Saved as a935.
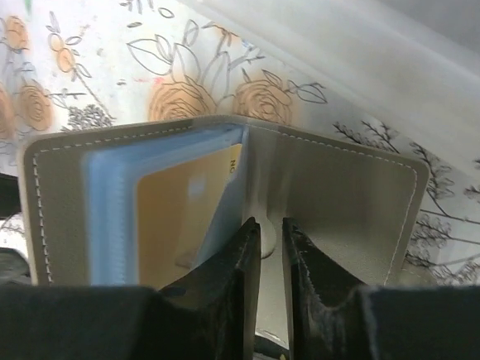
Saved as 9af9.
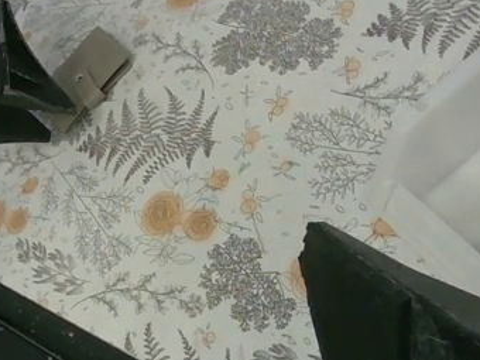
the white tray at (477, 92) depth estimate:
0.370m
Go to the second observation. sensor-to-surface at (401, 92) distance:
0.461m
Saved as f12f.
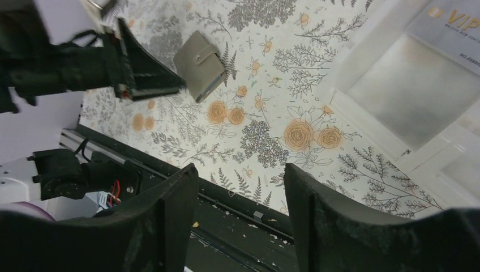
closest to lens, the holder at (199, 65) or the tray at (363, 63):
the tray
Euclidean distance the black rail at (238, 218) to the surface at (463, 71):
0.322m
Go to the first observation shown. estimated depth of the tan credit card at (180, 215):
0.113m
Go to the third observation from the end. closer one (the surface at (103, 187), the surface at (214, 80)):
the surface at (103, 187)
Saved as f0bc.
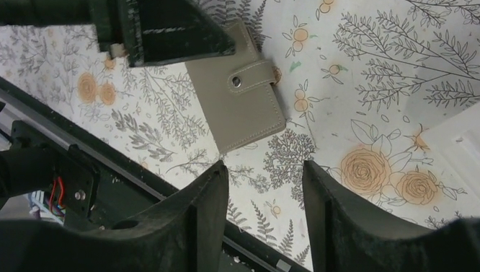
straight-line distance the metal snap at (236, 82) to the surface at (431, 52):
0.158m
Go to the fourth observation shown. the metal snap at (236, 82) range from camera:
0.281m
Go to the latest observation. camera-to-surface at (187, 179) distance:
0.349m
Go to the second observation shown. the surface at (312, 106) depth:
0.489m
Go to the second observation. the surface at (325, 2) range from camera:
0.525m
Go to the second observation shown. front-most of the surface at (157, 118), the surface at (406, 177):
the surface at (406, 177)
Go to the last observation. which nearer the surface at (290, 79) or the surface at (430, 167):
the surface at (430, 167)
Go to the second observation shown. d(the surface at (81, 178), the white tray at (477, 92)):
0.352m
